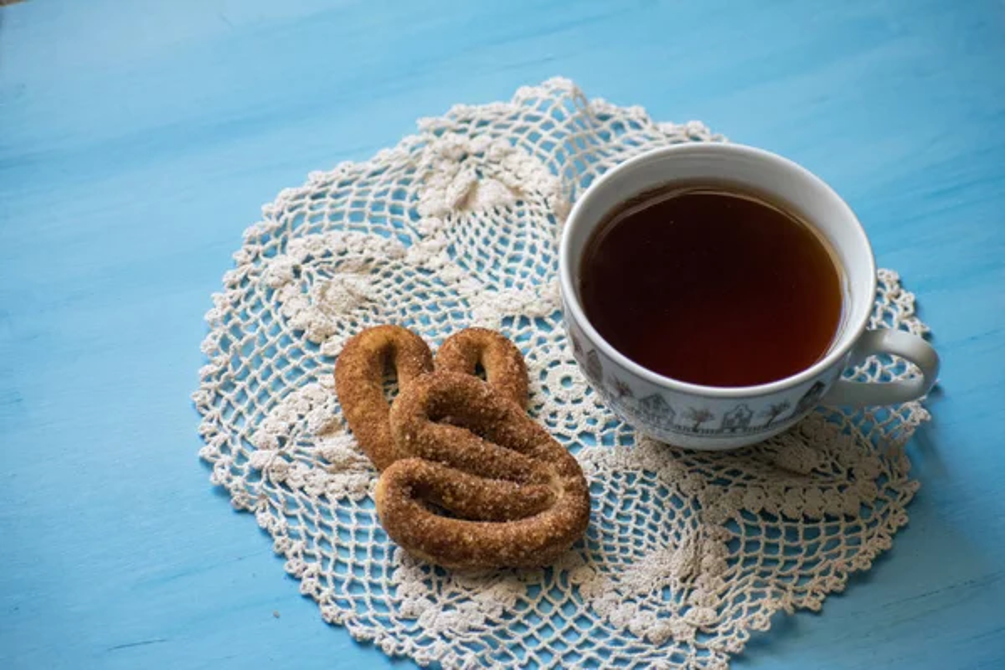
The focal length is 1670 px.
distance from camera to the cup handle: 509 millimetres
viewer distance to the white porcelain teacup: 478 millimetres
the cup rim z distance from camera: 475 millimetres
